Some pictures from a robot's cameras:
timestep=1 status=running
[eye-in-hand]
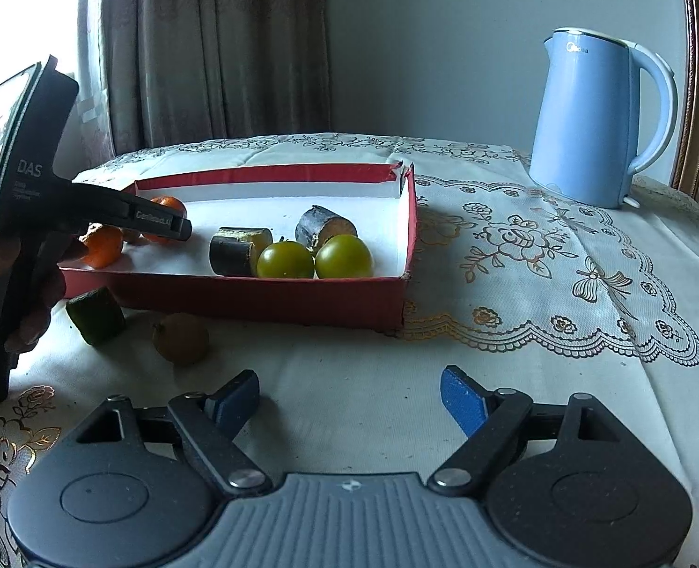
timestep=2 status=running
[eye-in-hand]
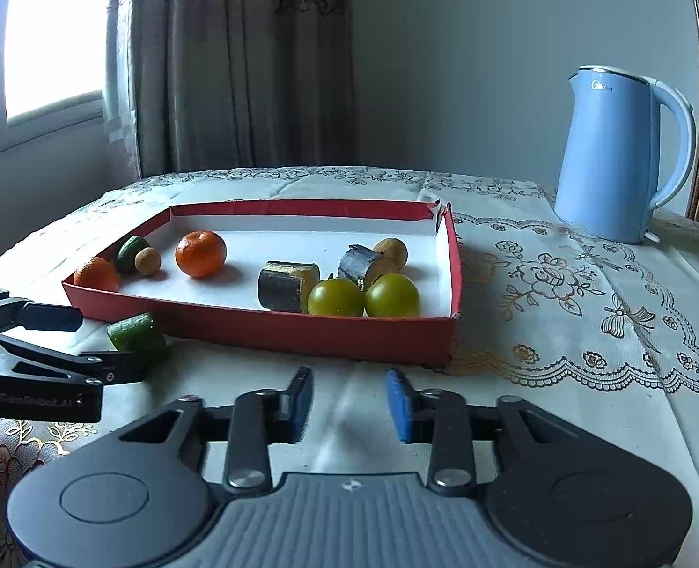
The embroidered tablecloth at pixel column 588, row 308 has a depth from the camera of 23 centimeters.
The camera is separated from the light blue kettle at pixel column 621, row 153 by 31 centimeters.
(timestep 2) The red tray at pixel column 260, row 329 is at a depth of 19 centimeters.
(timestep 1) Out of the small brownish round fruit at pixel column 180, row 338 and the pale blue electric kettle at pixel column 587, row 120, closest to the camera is the small brownish round fruit.
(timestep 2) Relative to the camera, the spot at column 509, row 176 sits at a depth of 102 centimeters.
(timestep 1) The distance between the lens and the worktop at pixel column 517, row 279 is 23 centimeters.
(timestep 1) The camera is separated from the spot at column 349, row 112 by 122 centimeters.
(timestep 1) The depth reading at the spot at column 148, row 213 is 17 centimeters.
